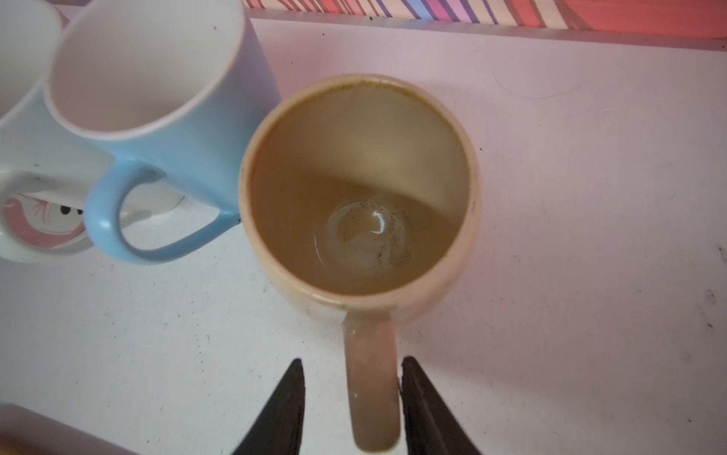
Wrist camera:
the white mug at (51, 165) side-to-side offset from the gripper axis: 136 millimeters to the left
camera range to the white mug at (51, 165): 115 millimeters
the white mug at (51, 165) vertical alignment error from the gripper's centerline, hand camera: 60 millimeters up
